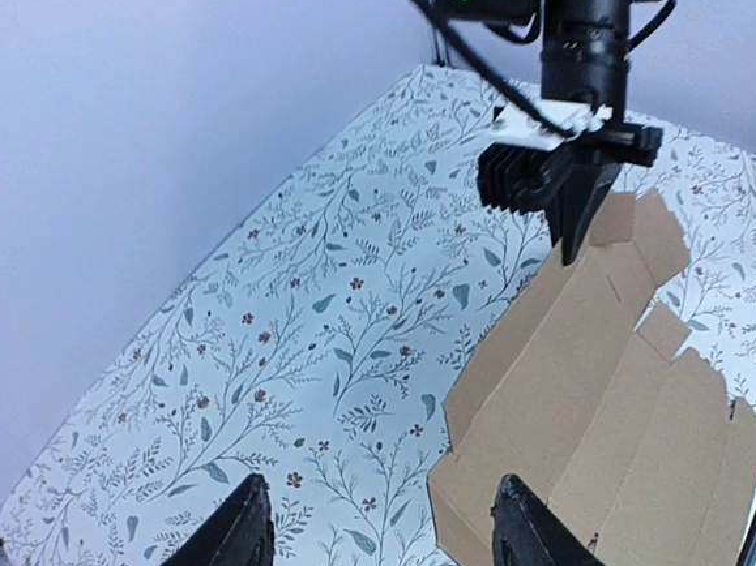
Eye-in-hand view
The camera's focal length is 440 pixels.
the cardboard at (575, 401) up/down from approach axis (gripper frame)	down: 0.114 metres
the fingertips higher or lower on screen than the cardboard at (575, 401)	lower
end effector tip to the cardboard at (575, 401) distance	0.235 metres
